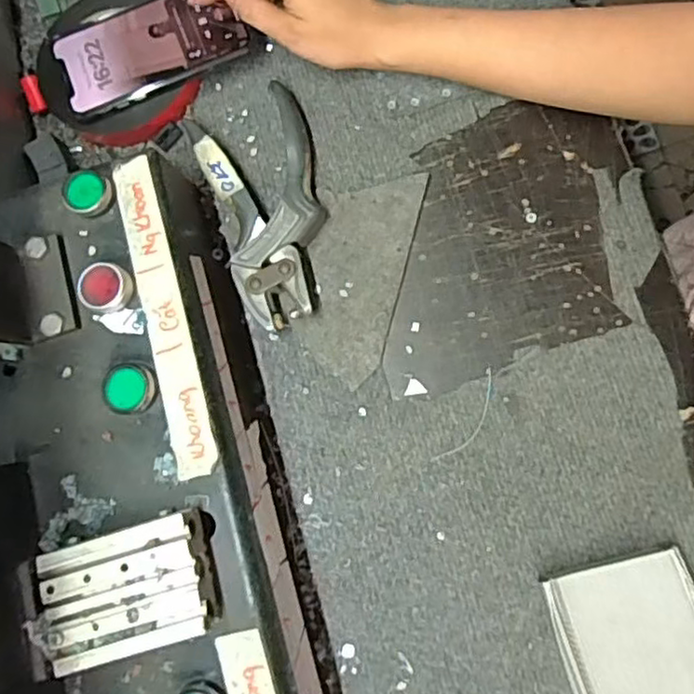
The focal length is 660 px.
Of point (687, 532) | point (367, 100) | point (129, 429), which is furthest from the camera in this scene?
point (367, 100)

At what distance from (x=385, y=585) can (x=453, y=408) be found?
0.389 feet

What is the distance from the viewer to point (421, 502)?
0.45 meters

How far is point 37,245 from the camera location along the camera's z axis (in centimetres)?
38.8

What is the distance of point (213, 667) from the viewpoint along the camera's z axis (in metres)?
0.38

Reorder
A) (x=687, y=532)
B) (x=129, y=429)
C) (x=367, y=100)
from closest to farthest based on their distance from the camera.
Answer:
1. (x=129, y=429)
2. (x=687, y=532)
3. (x=367, y=100)

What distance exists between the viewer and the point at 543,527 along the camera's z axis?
17.12 inches

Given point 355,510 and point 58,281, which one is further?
point 355,510

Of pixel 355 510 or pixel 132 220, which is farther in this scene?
pixel 355 510

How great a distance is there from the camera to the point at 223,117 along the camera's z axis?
0.47m

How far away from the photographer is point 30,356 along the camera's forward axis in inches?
15.56

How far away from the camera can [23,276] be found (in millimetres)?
389

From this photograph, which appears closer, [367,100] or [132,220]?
[132,220]

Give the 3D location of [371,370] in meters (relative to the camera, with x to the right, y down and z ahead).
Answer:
(0.016, 0.013, 0.451)

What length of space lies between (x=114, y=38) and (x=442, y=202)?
10.47 inches

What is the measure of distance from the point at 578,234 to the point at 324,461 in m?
0.23

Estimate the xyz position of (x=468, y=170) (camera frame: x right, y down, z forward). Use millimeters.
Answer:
(86, -127, 456)

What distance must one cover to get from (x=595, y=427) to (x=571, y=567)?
0.284 feet

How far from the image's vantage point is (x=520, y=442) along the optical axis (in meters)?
0.44

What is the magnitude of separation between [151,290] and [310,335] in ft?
0.38

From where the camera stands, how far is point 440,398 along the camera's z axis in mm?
448

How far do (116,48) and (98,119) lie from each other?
0.05 meters

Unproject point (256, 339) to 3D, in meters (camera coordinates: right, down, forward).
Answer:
(-0.063, -0.007, 0.466)
